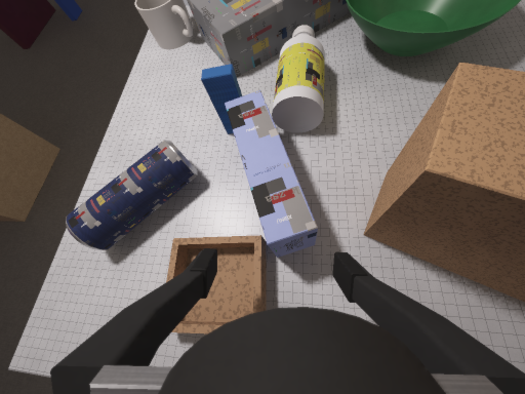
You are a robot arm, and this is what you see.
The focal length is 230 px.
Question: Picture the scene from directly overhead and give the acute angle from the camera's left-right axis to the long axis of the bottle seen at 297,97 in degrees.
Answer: 83

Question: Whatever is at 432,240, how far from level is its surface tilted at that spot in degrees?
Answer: 90

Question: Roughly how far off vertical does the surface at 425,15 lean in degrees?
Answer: 88

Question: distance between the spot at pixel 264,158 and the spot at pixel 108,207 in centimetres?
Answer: 16.4

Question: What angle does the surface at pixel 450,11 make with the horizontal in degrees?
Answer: 44

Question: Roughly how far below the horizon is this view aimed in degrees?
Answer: 65

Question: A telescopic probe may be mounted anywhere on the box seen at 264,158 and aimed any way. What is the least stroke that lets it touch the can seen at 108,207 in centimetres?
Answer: 5.7

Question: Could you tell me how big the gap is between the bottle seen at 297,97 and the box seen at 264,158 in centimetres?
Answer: 0.5

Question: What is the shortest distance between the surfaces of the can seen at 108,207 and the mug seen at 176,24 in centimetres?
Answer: 22.4

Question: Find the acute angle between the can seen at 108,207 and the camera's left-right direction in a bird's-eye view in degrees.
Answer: 41

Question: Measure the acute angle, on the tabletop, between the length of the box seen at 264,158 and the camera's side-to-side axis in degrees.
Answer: 74

